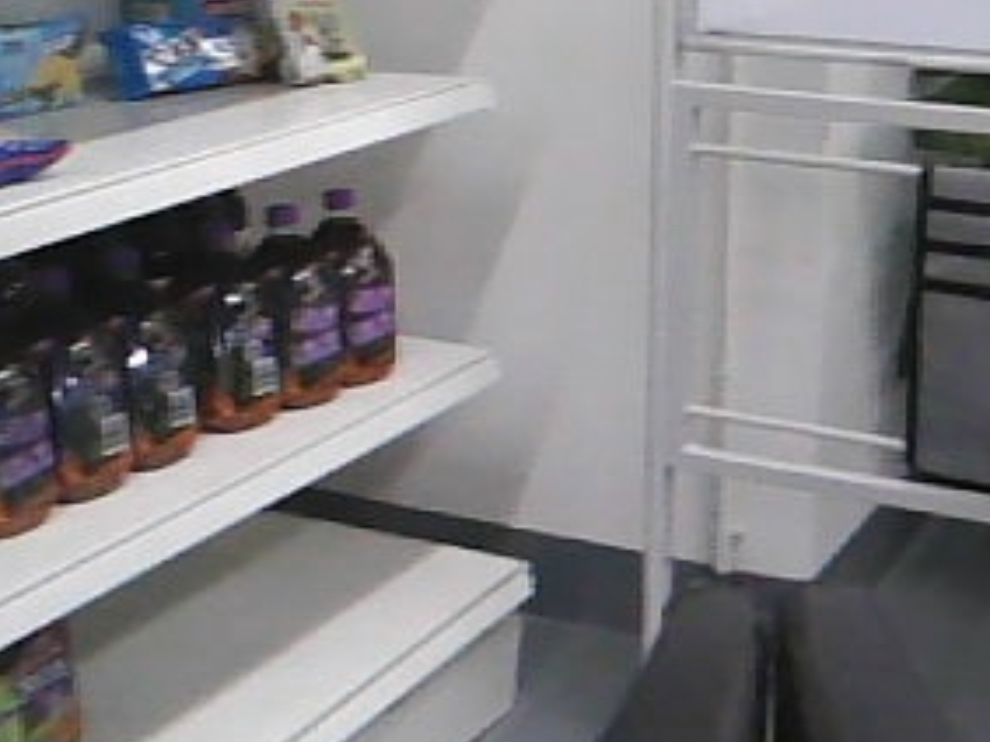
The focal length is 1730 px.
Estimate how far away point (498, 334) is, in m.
2.134
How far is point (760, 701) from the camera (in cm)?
9.9
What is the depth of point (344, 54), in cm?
181.7
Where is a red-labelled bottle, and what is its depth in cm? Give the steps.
Pixel: (358, 264)
Endpoints: (341, 185), (377, 378)
Apparent size = sqrt((377 - 341)^2 + (378 - 185)^2) = 196 px
Physical size ≈ 20.1 cm
Distance = focal length * physical size / apparent size = 1730 * 20.1 / 196 = 177.4 cm
